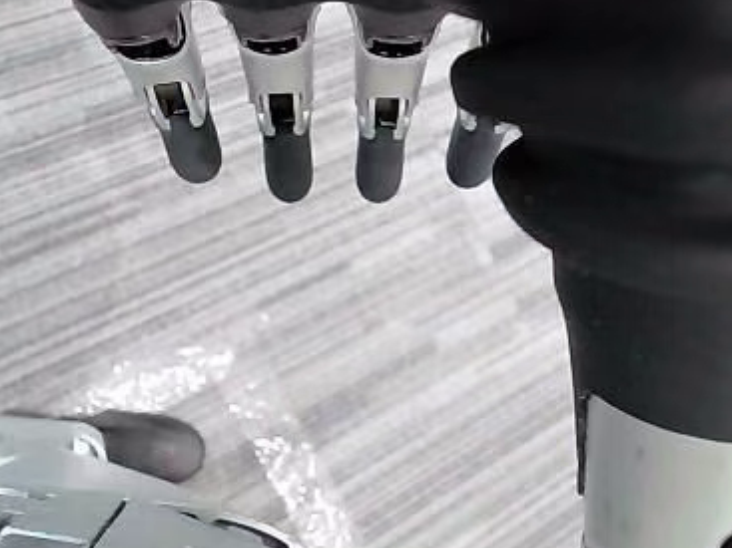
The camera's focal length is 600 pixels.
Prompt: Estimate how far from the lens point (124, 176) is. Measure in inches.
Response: 22.4 in

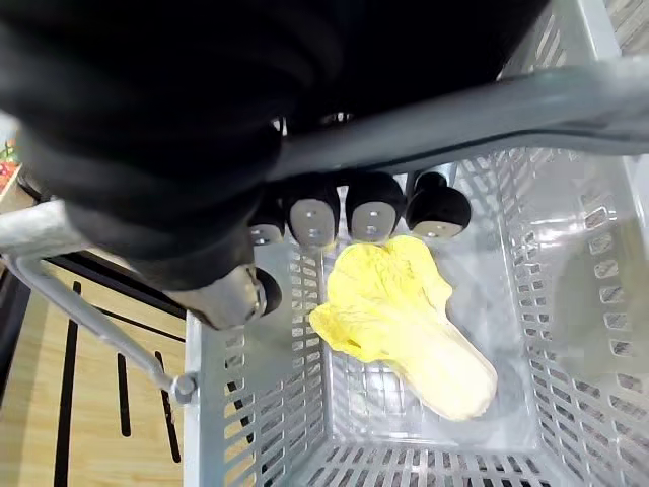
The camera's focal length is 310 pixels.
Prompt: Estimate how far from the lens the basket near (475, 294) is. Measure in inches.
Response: 12.3 in

